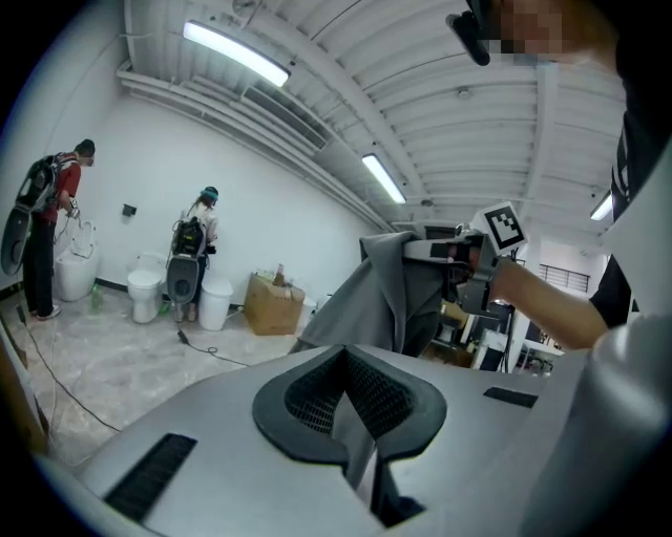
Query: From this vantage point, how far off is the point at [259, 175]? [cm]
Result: 208.0 cm.
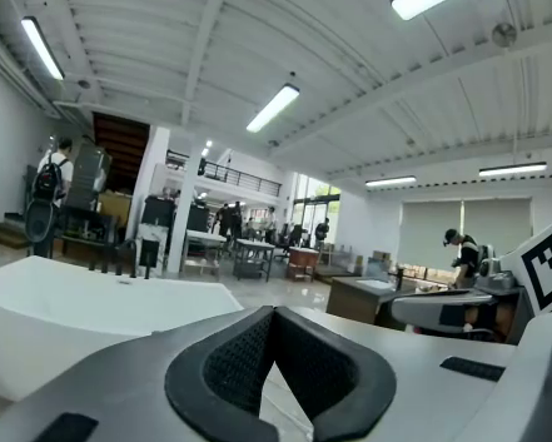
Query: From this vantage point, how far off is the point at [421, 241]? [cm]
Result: 465.2 cm.
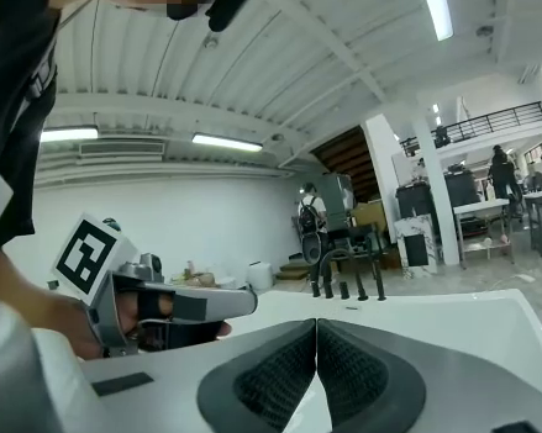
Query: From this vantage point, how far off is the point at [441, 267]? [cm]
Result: 180.9 cm.
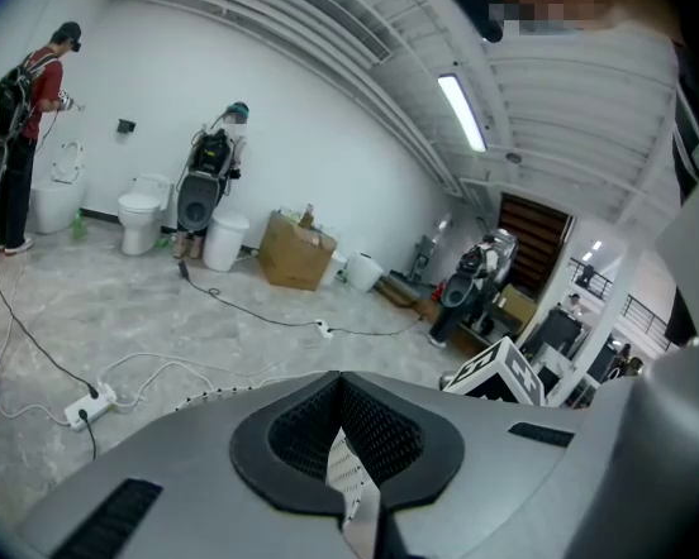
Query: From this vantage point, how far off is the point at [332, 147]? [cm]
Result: 223.8 cm.
